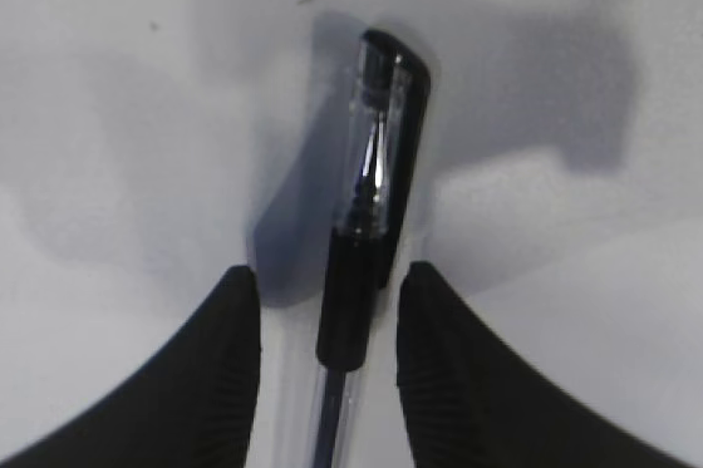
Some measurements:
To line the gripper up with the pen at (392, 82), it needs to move 11 millimeters right.
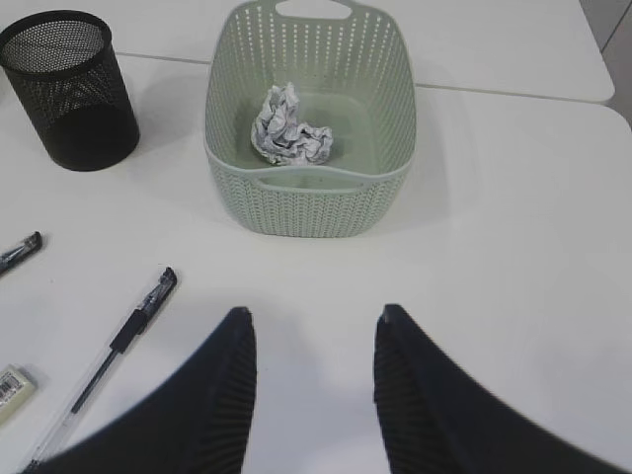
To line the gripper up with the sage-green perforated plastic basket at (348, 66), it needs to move 42 millimeters right.
